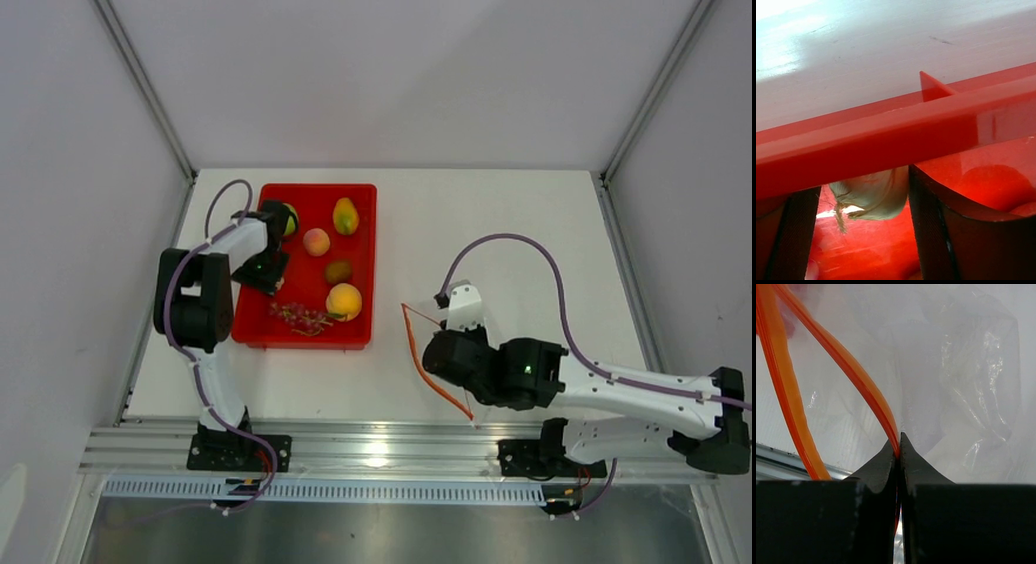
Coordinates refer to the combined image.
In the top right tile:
**How far do I need to slide sideways to line up with the garlic bulb @ column 869, row 195 in inches? Reply in plain English.**
Should be 0.2 inches right.

